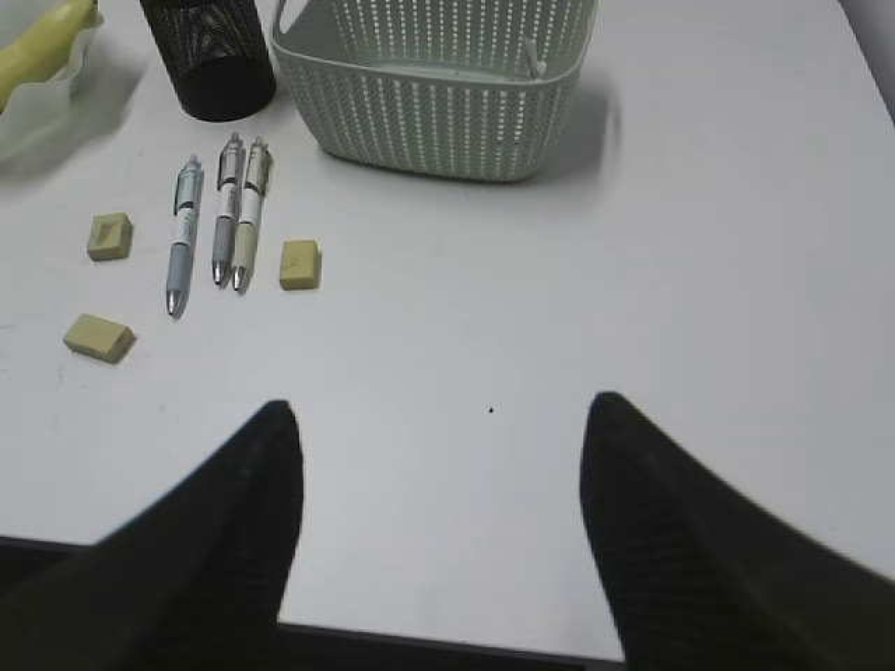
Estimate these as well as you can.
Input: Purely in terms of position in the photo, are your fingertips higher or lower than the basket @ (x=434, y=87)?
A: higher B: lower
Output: B
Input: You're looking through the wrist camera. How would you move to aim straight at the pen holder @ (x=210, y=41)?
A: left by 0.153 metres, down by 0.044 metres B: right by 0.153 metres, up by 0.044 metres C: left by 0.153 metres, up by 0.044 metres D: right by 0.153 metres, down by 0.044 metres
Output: C
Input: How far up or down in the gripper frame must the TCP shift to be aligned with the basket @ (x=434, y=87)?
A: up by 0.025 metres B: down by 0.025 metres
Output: A
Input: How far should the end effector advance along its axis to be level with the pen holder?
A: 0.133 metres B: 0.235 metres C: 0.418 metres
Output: C
